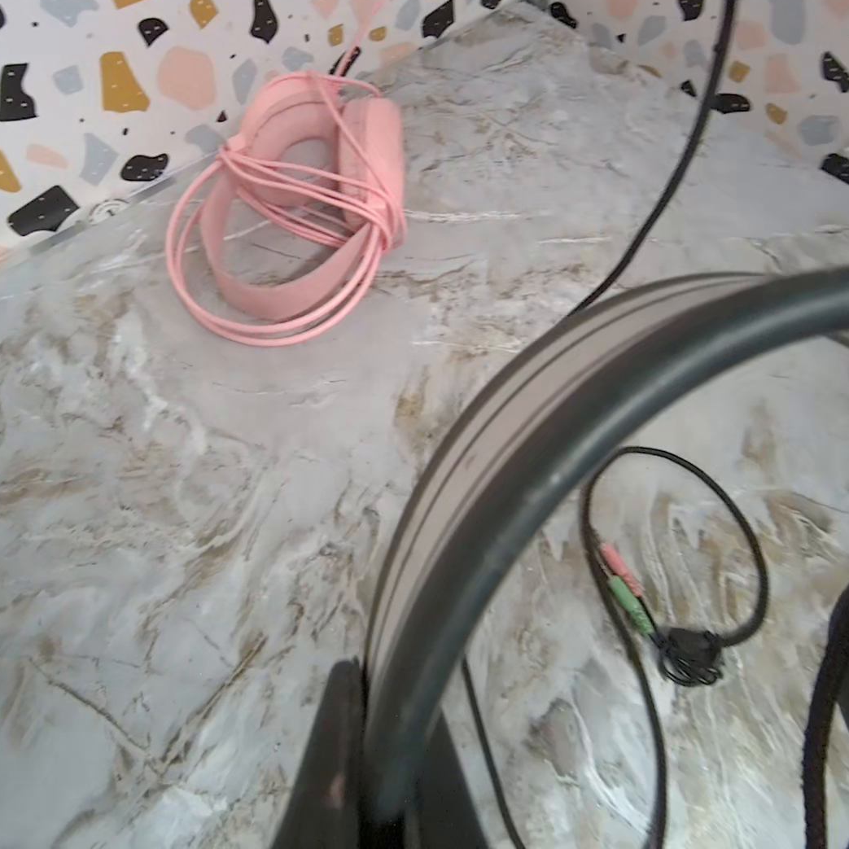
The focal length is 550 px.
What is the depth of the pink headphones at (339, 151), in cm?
44.4
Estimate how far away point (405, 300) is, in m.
0.464
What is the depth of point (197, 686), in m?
0.320
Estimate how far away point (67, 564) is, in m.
0.352
